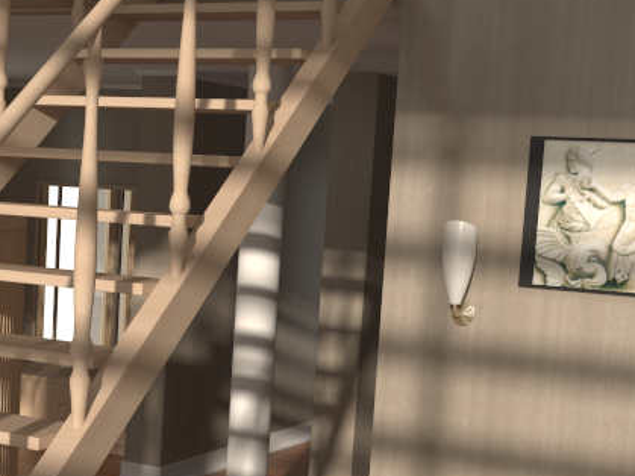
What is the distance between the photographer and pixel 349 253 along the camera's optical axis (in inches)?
284

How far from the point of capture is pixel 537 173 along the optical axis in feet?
14.6

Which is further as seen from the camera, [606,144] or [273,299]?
[273,299]

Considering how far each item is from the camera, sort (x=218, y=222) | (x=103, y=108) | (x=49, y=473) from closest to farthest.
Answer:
(x=49, y=473)
(x=218, y=222)
(x=103, y=108)

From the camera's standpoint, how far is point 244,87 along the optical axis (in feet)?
27.3

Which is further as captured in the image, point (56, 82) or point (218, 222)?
point (56, 82)

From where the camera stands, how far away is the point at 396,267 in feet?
15.4

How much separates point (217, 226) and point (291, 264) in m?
5.55

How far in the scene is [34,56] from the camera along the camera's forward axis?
7196 mm

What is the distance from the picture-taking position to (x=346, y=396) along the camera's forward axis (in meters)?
7.23

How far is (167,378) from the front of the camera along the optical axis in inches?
304

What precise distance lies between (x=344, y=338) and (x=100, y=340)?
2.52m

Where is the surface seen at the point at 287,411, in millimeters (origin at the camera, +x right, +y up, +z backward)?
(-210, -1201, -9256)

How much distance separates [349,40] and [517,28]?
1.95 feet

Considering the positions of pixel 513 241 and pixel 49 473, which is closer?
pixel 49 473

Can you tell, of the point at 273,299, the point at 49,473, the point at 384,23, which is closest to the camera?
the point at 49,473

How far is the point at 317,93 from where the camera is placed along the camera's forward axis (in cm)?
410

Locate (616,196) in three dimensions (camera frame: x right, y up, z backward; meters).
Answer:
(0.94, 0.13, -4.36)

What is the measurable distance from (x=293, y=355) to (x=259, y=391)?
2.91 meters

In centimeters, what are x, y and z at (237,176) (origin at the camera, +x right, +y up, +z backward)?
(-23, 17, -376)

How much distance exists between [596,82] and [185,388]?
414 cm

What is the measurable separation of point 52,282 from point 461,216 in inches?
63.3

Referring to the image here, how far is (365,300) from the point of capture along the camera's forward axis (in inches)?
284
